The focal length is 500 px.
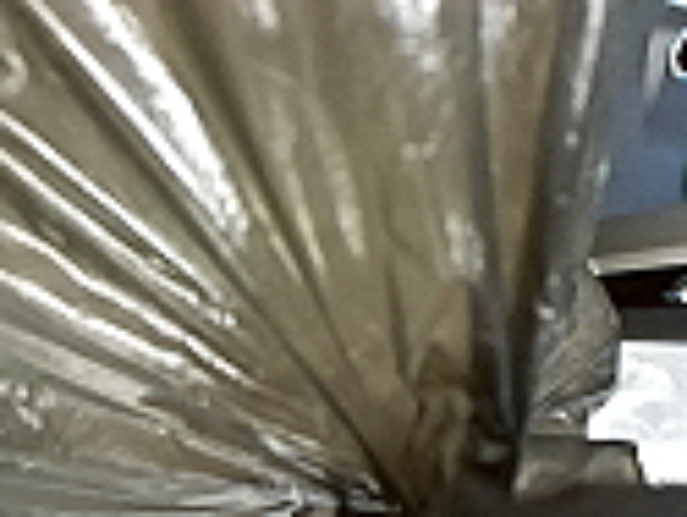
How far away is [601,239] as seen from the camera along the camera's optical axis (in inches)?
10.42

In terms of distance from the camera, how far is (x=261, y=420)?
0.134 metres

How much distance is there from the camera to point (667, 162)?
22.93 inches

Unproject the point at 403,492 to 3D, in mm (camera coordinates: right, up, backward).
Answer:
(16, -63, -137)

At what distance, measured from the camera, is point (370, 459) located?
0.136 m

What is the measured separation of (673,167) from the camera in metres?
0.590

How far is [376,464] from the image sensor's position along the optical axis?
13.6 centimetres

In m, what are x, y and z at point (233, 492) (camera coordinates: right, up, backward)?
(-0.032, -0.068, -0.142)

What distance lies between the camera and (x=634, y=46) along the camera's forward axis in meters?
0.520

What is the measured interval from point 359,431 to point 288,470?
0.023 m

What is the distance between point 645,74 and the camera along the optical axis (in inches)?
21.11
